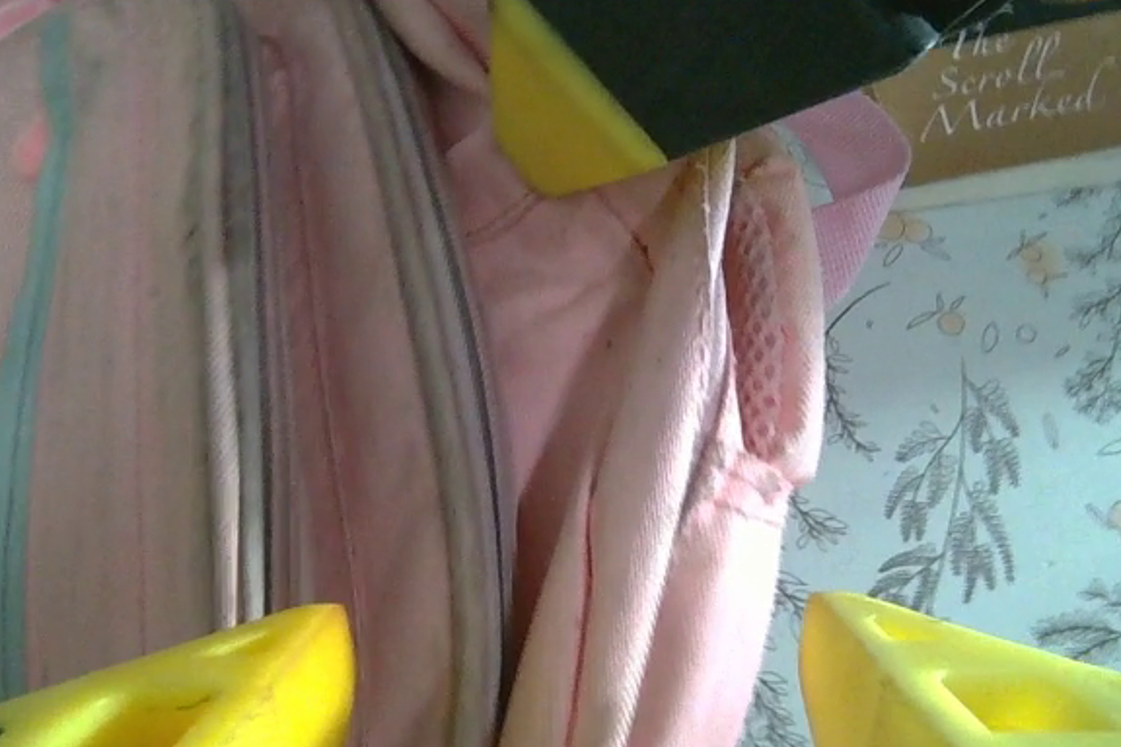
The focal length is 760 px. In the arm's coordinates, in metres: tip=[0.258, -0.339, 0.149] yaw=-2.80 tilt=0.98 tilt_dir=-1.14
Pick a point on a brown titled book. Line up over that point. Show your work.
Brown titled book: pixel (1022, 88)
Where the gripper would land: (586, 652)
Gap right in the picture: about 0.148 m
Gap up in the picture: about 0.198 m
Picture right, in the arm's axes = (cos(yaw), sin(yaw)) = (cos(-2.80), sin(-2.80)) = (-0.942, -0.335)
Picture up, in the arm's axes = (-sin(yaw), cos(yaw)) = (0.335, -0.942)
Move = gap right * picture right + gap up * picture up = 0.148 * (-0.942, -0.335) + 0.198 * (0.335, -0.942) = (-0.073, -0.236) m
New position = tip + move = (0.258, -0.339) + (-0.073, -0.236) = (0.185, -0.575) m
Length of the move = sqrt((-0.073)^2 + (-0.236)^2) = 0.247 m
Lined up before the move (within 0.02 m)? 0.247 >= 0.02, so no
